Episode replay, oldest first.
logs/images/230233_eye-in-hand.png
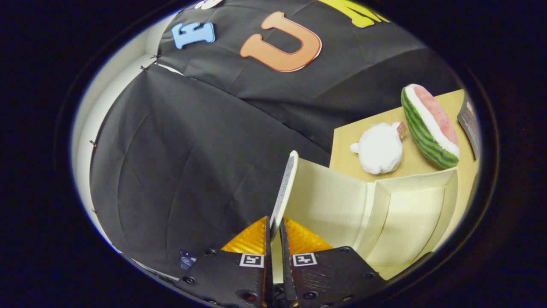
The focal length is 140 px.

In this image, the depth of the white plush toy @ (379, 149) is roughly 300 mm.
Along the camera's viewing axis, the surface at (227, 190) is 733 mm out.
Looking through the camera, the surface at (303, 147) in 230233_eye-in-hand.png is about 858 mm away.
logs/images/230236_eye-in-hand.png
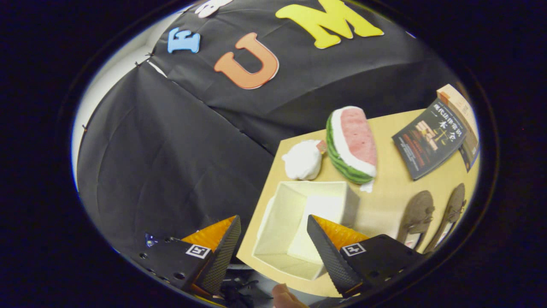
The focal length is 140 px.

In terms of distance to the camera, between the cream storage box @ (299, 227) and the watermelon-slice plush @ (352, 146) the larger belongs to the cream storage box.
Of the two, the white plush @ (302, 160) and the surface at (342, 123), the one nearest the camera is the surface at (342, 123).
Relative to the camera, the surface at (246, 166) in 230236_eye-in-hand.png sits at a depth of 971 mm.
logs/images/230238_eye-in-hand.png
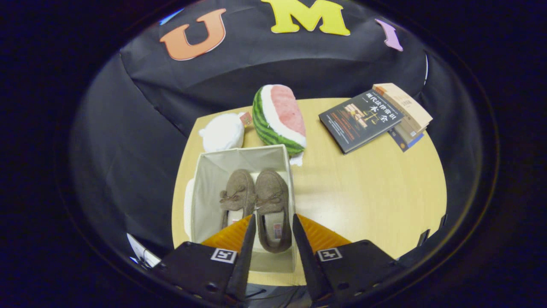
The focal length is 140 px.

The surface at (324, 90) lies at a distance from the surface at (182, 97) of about 748 mm.
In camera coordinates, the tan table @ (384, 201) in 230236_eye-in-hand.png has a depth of 269 mm.
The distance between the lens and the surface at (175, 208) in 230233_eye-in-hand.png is 585 mm.
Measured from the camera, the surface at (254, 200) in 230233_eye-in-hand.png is 776 mm away.
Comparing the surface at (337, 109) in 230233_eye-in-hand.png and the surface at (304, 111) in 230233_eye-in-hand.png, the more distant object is the surface at (304, 111) in 230233_eye-in-hand.png.
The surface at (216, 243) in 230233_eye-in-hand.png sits 659 mm from the camera.
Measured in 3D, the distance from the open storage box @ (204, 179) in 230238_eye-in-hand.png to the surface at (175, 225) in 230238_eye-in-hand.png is 309 mm.
